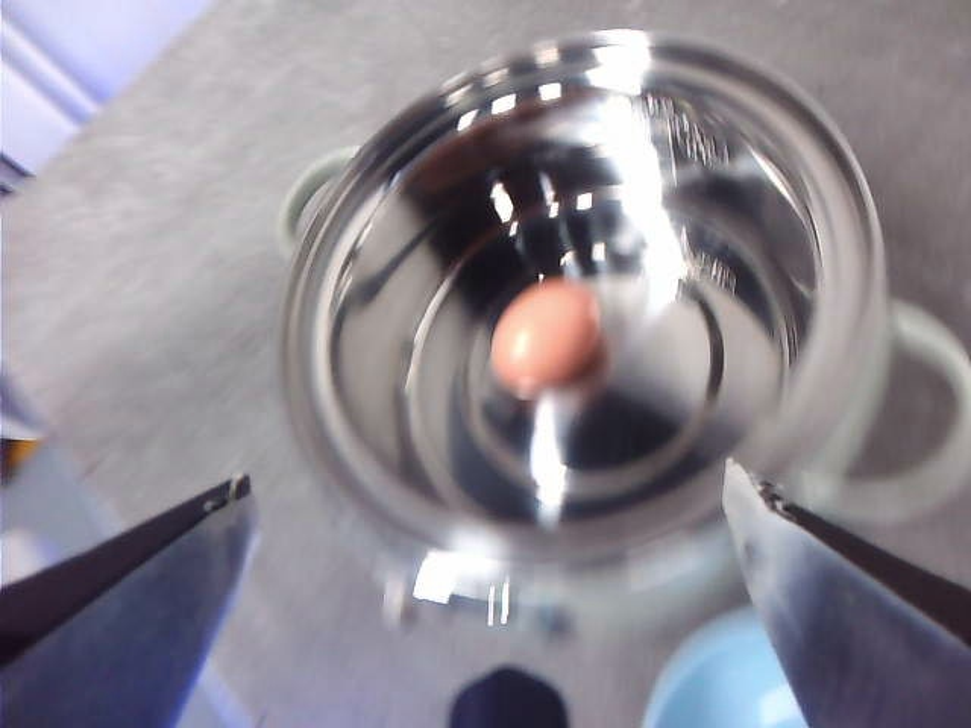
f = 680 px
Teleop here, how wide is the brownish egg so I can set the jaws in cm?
5.4 cm
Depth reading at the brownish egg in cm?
30.9 cm
